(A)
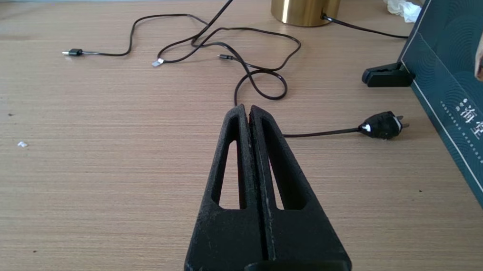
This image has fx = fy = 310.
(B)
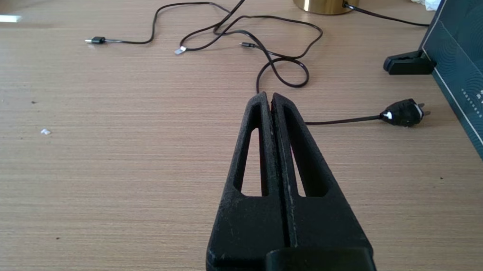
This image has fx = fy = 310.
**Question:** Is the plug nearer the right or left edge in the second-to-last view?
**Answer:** right

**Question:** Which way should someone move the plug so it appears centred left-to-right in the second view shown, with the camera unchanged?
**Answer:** left

